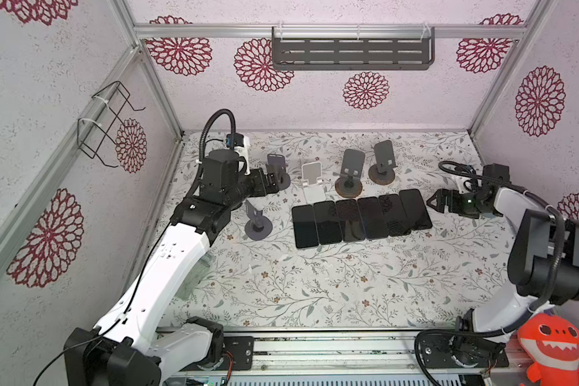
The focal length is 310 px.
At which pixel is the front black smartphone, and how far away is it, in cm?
(371, 211), 100.9 cm
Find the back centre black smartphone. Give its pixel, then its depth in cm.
(308, 237), 94.8 cm
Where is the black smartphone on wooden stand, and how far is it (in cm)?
(328, 225), 99.0 cm
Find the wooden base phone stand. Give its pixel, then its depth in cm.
(349, 185), 106.1 cm
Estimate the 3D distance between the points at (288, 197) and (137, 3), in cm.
72.8
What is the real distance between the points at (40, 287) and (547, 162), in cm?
129.8
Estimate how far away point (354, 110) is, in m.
1.22
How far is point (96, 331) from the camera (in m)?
0.40
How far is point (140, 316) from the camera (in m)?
0.41
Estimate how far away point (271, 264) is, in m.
0.90
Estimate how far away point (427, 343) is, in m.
0.76
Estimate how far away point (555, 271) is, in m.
0.44
